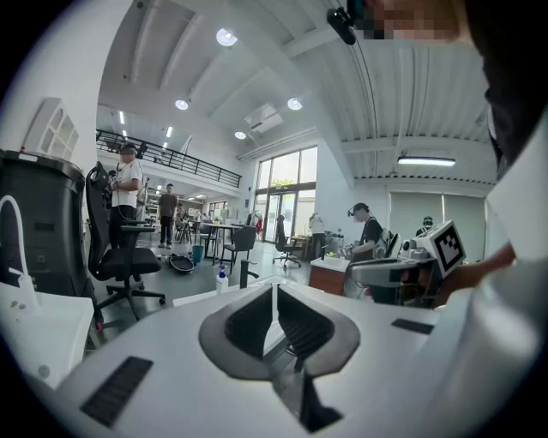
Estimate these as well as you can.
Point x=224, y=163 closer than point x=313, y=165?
no
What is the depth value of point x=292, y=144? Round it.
5.2 m
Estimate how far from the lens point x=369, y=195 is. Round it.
3.1 m
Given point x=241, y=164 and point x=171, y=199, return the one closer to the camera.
point x=171, y=199
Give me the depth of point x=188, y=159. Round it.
5.0 m
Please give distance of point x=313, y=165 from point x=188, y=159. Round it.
5.5 m
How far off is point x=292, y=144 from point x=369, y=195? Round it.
3.8 m
